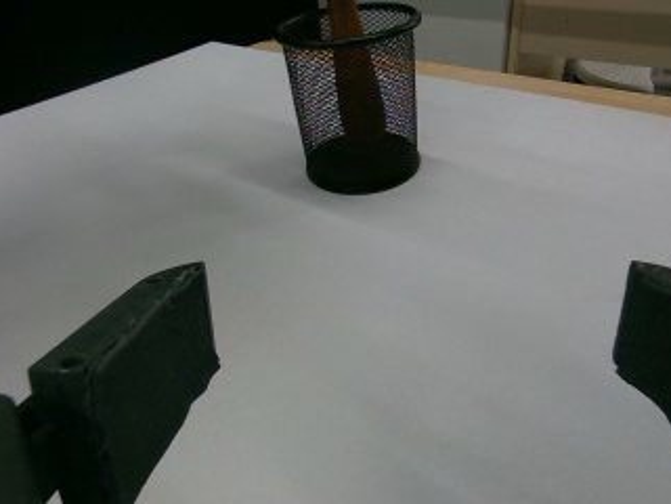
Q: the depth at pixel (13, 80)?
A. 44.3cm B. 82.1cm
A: B.
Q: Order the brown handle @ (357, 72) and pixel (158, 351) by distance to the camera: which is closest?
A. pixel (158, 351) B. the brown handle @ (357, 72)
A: A.
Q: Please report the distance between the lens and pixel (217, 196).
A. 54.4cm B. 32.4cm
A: B.
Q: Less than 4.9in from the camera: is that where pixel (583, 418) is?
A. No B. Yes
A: A.
